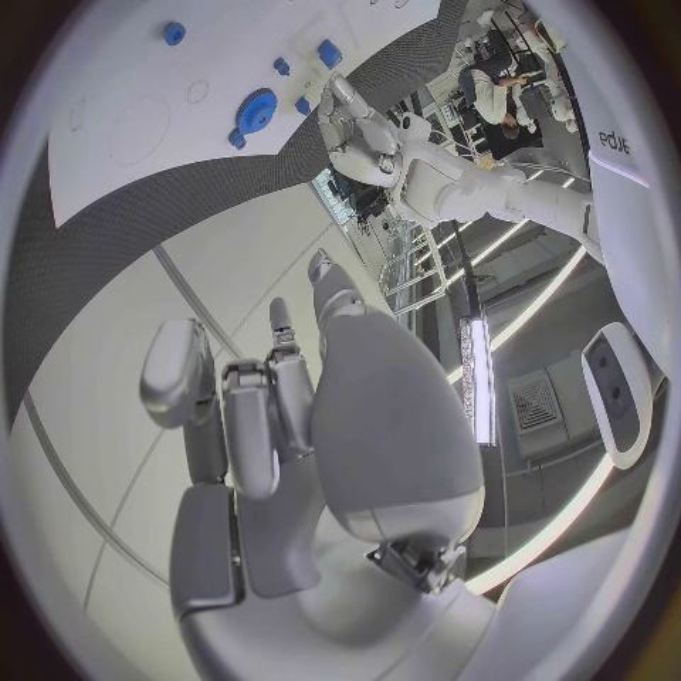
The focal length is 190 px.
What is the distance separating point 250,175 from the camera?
340 millimetres

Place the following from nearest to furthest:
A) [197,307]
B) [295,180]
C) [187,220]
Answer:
1. [187,220]
2. [295,180]
3. [197,307]

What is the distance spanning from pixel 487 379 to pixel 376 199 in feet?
6.319

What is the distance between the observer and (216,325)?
0.904 meters

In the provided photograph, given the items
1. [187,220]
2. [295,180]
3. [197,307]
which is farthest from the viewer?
[197,307]

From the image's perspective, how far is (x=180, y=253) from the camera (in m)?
0.781

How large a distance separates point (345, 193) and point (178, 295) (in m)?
1.830

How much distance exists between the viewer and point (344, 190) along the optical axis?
73.68 inches

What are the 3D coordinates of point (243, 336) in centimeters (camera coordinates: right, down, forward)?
(-50.9, -1.9, 100.5)

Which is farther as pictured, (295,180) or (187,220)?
(295,180)

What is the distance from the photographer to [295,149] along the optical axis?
380 mm

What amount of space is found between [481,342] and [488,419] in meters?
0.216

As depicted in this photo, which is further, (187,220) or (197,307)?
(197,307)

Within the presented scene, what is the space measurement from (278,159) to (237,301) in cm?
78.5

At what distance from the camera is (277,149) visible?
325mm

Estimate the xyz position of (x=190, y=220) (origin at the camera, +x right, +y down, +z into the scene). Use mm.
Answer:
(-285, -192, 291)

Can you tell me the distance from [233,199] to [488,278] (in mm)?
4245

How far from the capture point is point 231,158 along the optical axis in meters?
0.242

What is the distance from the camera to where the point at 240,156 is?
25.6 centimetres

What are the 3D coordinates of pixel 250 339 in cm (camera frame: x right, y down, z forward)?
(-47.0, -0.6, 101.6)

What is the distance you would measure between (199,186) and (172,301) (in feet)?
2.589

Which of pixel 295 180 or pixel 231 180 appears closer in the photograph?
pixel 231 180

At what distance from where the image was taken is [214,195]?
295mm
